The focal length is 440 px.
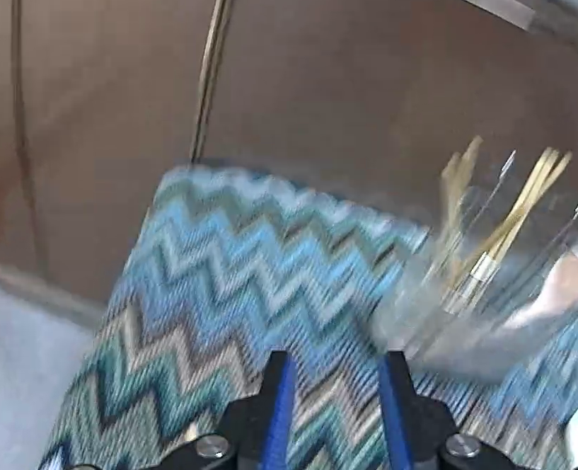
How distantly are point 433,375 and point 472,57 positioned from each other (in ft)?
0.914

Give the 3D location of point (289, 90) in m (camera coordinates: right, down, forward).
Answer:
(-0.002, -0.137, 0.397)

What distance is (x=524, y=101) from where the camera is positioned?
34.7 cm

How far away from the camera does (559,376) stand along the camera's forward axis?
360 mm

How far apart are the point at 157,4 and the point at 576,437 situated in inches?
22.07

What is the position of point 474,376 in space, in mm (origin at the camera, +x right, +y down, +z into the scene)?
(156, 121, 332)

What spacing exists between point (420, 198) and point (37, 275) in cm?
67.2

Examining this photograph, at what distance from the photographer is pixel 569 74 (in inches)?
12.42

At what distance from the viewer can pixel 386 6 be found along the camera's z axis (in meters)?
0.324

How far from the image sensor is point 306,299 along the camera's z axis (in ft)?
1.205

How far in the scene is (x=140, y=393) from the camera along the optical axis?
0.893 ft

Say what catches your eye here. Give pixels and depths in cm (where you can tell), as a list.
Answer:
- glass container [492,296]
- cloth [230,282]: 35.9 cm

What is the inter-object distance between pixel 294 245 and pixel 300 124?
4.66 inches

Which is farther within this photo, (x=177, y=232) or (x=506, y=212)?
(x=177, y=232)

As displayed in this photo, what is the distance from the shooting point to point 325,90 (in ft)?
1.279

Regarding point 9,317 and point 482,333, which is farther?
point 9,317

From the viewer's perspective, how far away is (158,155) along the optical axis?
0.478 metres

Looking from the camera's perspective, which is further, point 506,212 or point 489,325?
point 506,212
